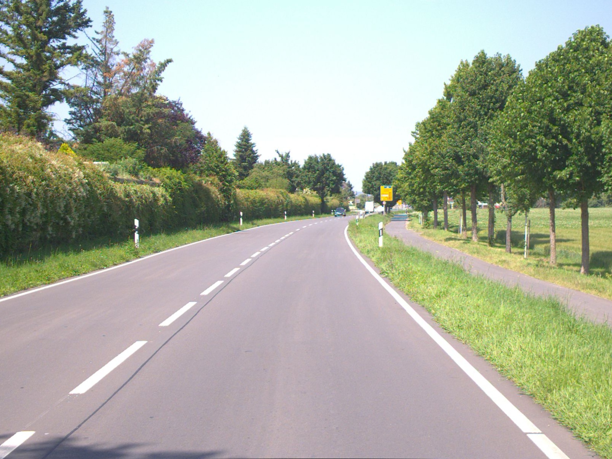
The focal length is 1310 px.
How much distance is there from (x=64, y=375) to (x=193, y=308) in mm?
7364

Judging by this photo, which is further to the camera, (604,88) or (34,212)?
(604,88)

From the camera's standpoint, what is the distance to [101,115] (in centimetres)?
7147

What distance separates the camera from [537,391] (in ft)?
35.0

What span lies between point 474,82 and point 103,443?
6907cm

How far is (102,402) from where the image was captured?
10.1m

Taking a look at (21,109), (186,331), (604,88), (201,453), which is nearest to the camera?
(201,453)

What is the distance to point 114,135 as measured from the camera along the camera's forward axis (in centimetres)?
6874

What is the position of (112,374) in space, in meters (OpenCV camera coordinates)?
(-1.75, 1.30, 11.84)

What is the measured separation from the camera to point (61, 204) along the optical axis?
1468 inches

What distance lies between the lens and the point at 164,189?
188 feet

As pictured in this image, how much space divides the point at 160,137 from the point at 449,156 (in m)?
16.6

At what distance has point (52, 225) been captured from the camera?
1458 inches

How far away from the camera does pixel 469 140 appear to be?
75.5 m

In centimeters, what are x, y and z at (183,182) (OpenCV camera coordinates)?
(-634, -240, 6787)

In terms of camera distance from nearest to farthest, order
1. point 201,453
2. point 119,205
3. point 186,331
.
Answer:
1. point 201,453
2. point 186,331
3. point 119,205

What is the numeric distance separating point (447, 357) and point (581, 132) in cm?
3171

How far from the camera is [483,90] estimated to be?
7583 centimetres

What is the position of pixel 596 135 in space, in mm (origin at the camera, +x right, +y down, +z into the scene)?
(9558, -3060, 43132)

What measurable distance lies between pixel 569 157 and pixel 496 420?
36460mm

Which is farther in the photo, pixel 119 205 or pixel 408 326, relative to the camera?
pixel 119 205

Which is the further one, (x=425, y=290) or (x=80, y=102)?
(x=80, y=102)

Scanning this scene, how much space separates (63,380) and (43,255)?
71.5 feet
